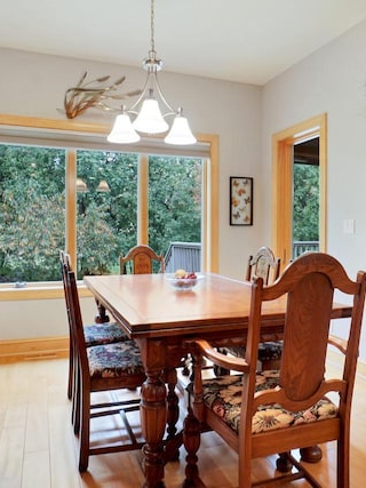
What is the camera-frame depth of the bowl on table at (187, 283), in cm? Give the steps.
Opposite edges: (165, 278), (205, 277)
Real span parallel to the image plane ≈ 24.6 cm
Span in the image = sqrt((205 - 165)^2 + (278 - 277)^2) = 40 px
Focal length ≈ 410 px
Distance from the camera = focal length * real span / span in the image = 410 * 24.6 / 40 = 252.2 cm
